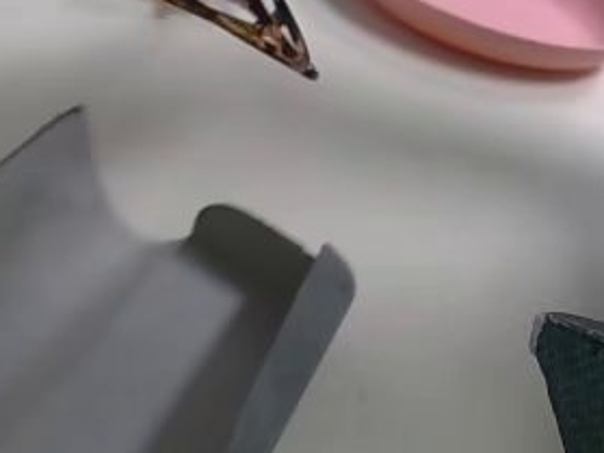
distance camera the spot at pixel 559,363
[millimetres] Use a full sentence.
Along the camera's viewing axis, the spot at pixel 559,363 is 103 millimetres out.

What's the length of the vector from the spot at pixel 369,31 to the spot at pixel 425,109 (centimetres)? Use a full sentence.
The vector from the spot at pixel 369,31 to the spot at pixel 425,109 has a length of 7.9 centimetres.

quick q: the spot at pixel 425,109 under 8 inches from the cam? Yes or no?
no

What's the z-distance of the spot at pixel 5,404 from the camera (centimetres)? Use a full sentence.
In camera coordinates, the spot at pixel 5,404 has a depth of 22.6 centimetres.

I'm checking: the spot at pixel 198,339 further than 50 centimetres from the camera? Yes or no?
no

